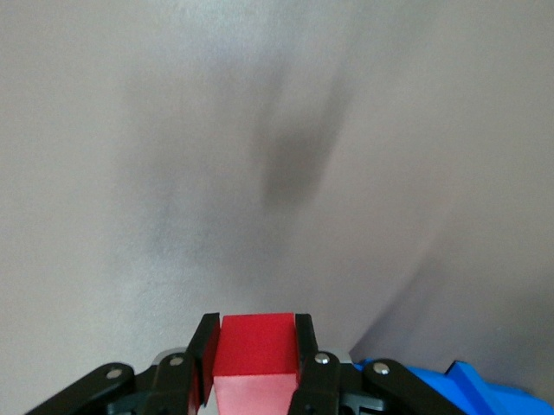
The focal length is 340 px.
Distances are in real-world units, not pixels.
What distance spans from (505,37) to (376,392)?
0.772ft

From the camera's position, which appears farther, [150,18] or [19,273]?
[19,273]

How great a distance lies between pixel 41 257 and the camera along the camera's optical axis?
0.236m

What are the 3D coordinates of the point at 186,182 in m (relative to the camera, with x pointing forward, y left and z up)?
(0.228, 0.063, 0.018)

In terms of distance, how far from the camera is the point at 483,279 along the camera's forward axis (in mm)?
297

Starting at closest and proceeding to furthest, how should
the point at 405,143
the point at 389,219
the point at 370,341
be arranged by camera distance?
1. the point at 405,143
2. the point at 389,219
3. the point at 370,341

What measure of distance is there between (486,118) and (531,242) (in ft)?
0.419

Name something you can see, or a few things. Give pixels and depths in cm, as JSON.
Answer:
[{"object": "red cube", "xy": [256, 351], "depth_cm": 14.3}]

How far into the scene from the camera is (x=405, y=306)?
0.298 m

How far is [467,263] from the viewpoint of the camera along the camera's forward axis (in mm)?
287

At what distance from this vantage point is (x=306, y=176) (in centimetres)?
23.7

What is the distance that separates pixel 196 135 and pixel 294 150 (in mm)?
66

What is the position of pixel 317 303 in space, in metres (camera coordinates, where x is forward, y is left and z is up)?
(0.283, -0.032, -0.080)

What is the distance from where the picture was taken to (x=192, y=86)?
8.05 inches

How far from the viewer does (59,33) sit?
18.5 cm

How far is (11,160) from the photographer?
0.208m

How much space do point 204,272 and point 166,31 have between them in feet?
0.543

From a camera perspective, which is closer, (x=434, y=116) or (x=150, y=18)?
(x=150, y=18)
